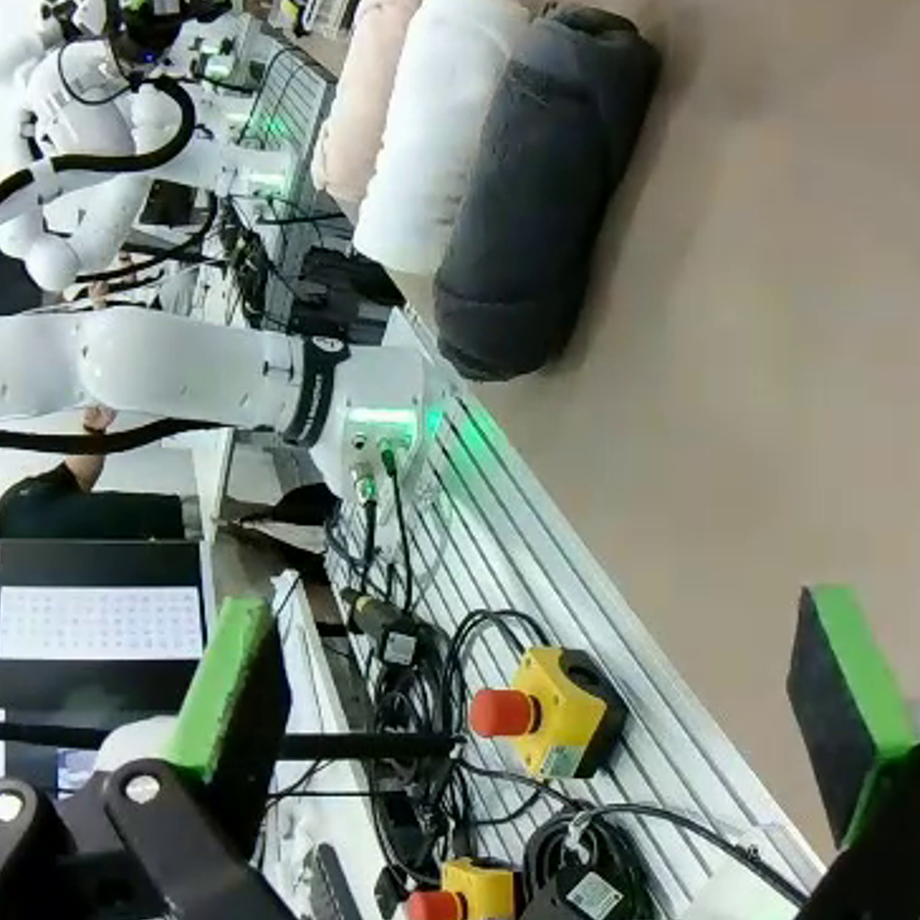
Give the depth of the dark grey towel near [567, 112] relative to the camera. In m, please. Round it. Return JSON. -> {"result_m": 0.45}
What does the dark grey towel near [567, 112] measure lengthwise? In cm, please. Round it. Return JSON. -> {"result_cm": 21}
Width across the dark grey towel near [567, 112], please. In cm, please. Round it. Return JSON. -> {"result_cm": 7}
